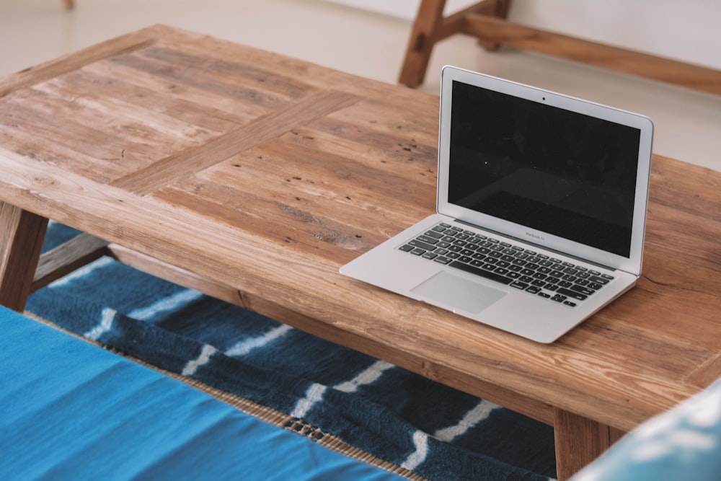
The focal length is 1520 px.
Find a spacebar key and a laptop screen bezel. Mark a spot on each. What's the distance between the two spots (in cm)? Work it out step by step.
Spacebar key: pixel (480, 272), depth: about 207.0 cm
Laptop screen bezel: pixel (523, 230), depth: about 214.4 cm
Offset across the image: about 8.8 cm
Depth offset = 214.4 - 207.0 = 7.4 cm
Straight-line distance = sqrt(offset across the image^2 + depth offset^2) = sqrt(8.8^2 + 7.4^2) = 11.5 cm
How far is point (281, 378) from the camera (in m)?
2.69
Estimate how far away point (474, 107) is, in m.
2.15
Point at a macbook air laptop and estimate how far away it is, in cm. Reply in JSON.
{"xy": [524, 209], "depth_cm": 213.8}
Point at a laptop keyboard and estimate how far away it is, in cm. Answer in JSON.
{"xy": [507, 265], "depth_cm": 208.9}
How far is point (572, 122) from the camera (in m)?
2.06
